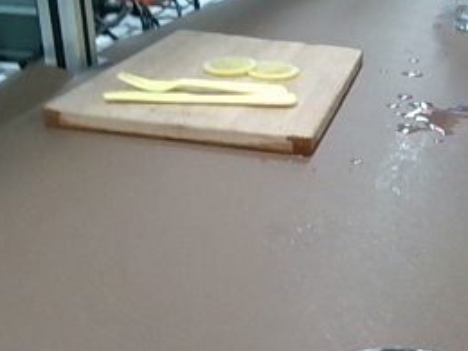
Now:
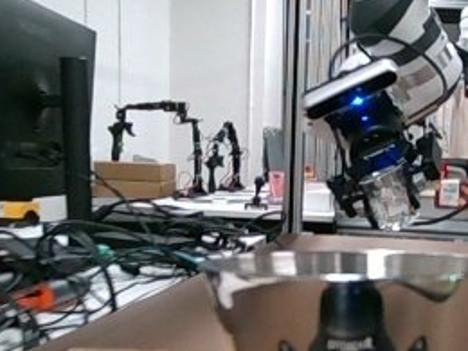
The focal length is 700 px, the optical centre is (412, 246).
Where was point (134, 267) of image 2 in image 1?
out of view
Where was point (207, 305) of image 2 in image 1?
[270, 11]
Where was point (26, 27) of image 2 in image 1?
out of view
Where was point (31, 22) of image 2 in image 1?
out of view
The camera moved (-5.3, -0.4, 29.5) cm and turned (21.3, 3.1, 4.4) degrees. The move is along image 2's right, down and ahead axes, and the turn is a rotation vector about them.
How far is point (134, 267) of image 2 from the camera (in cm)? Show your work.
In image 1: out of view, so can't triangulate
Depth by eye: about 109.2 cm
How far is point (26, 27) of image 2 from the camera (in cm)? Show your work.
In image 1: out of view, so can't triangulate
Depth by eye: about 106.6 cm
